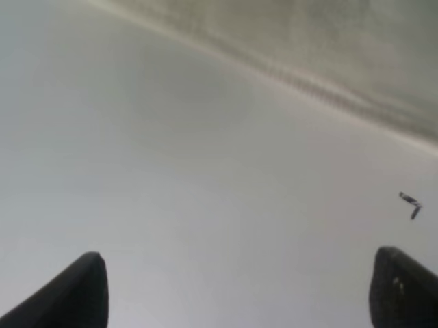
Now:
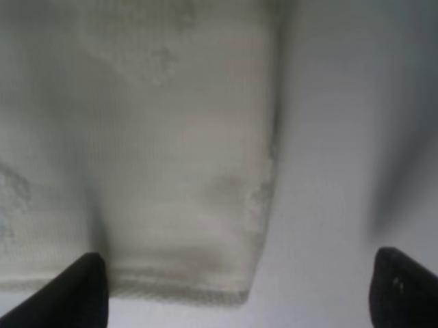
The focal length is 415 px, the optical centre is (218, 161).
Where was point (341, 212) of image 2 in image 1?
out of view
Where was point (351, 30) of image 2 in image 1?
out of view
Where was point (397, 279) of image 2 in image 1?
on the gripper
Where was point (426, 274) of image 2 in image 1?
on the gripper
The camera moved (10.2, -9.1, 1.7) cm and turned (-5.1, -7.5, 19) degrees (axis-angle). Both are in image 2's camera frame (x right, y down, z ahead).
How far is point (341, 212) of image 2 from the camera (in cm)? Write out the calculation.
In image 1: out of view, so can't triangulate
Depth: about 13.5 cm
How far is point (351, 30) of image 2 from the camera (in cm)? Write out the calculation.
In image 1: out of view, so can't triangulate
Depth: about 11.4 cm
